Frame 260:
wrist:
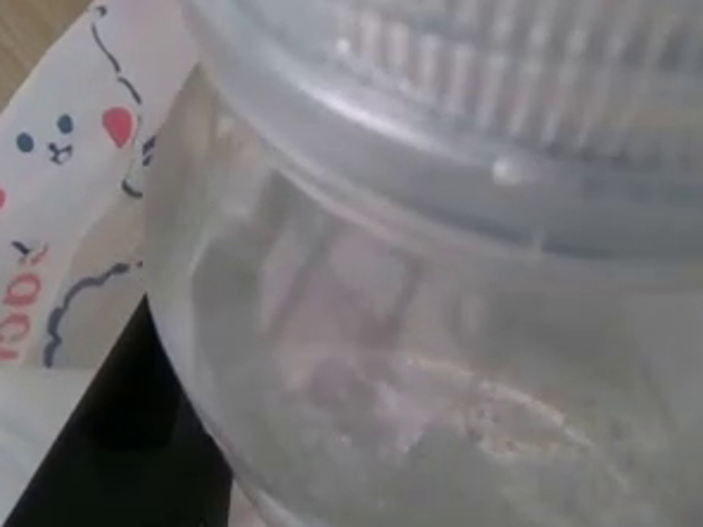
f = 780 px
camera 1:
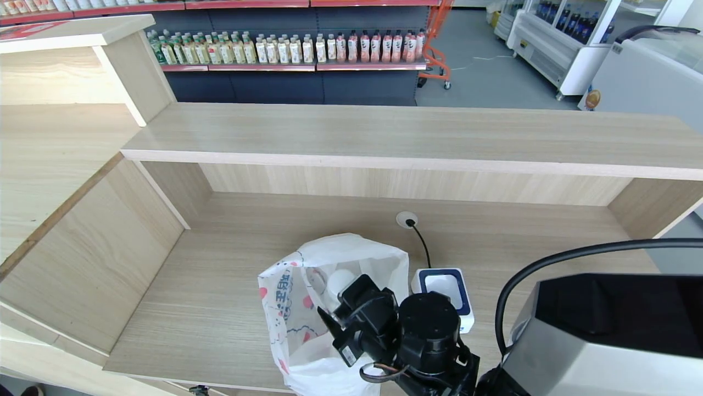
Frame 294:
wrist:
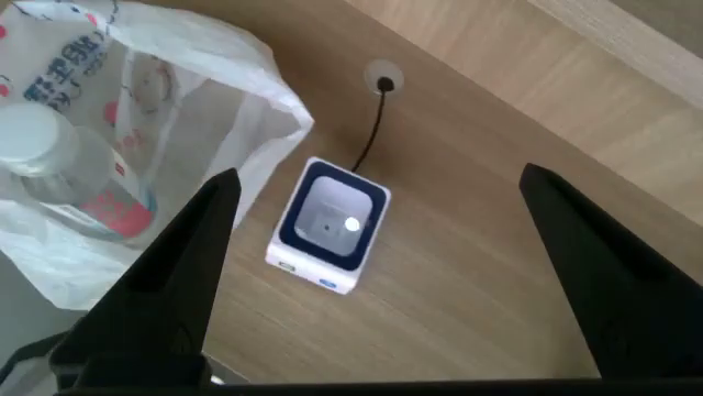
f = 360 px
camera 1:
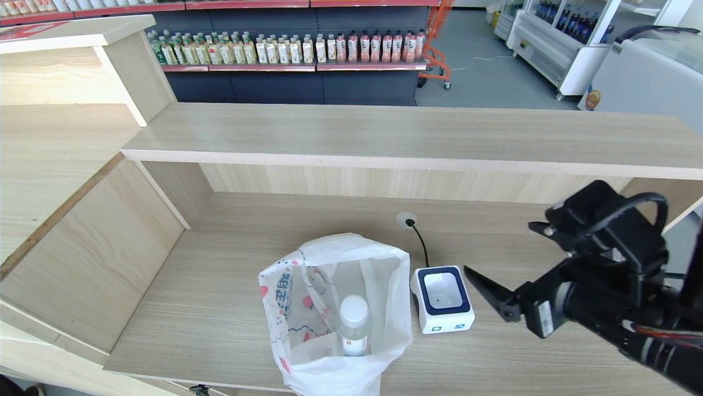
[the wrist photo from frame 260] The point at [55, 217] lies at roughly 185 millimetres from the camera.
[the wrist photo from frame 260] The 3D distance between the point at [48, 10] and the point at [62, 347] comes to 190 millimetres.
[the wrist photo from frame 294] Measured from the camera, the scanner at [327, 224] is 350 millimetres away.
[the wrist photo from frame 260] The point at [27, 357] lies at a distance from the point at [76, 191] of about 43 millimetres.
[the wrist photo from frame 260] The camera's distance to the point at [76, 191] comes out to 189 millimetres.
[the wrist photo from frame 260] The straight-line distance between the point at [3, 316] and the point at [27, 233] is 20 millimetres.
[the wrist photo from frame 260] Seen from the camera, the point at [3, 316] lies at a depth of 179 millimetres.
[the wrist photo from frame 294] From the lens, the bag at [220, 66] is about 342 millimetres away.
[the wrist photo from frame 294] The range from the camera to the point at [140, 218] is 311 millimetres.
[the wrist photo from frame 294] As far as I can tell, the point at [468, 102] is 518 millimetres from the camera.
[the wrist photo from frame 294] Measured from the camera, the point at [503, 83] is 509 millimetres away.
